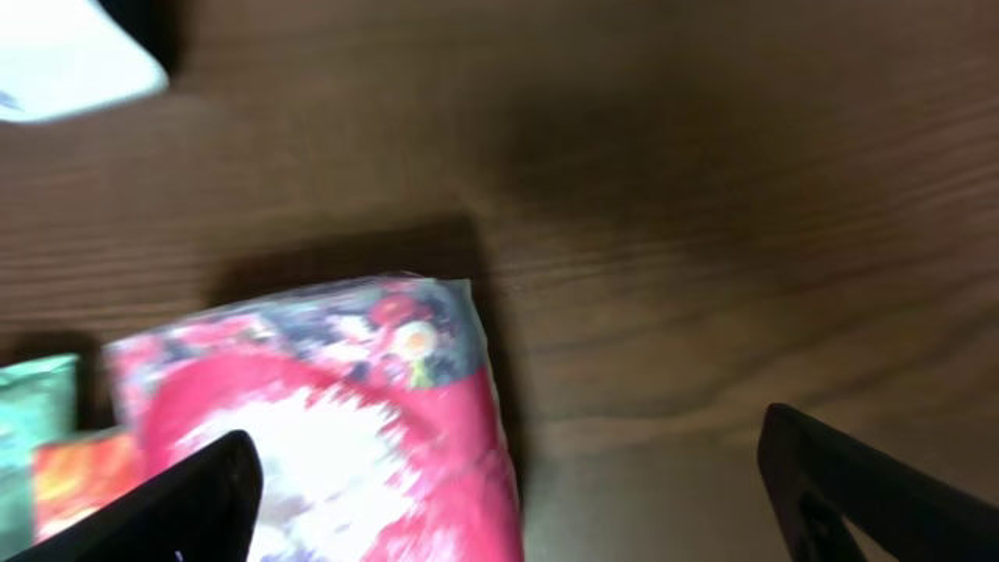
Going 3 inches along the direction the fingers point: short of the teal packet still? yes
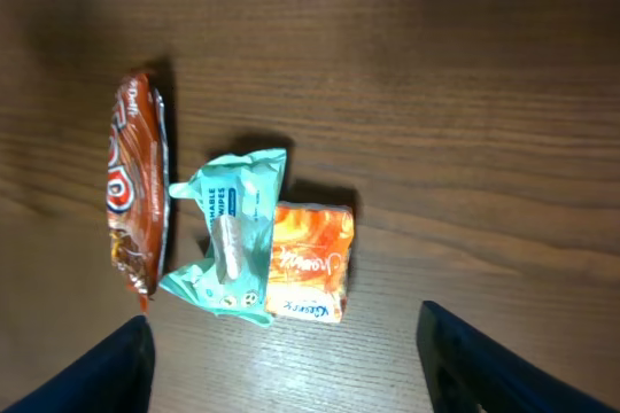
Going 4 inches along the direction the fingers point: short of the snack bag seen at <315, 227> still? yes
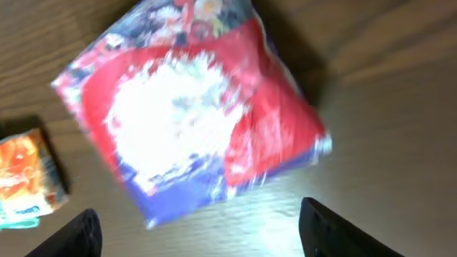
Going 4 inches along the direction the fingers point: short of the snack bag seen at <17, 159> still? yes
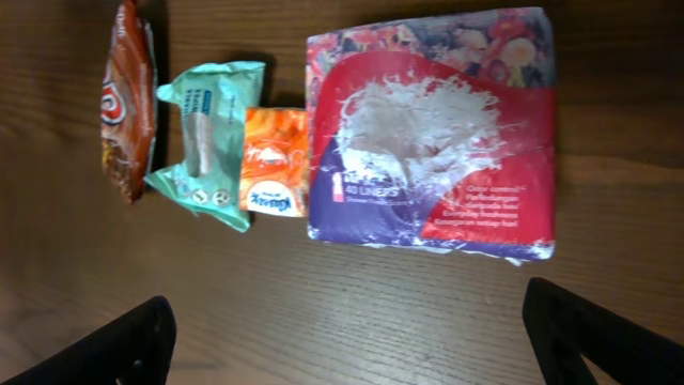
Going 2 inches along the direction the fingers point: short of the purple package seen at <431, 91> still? yes
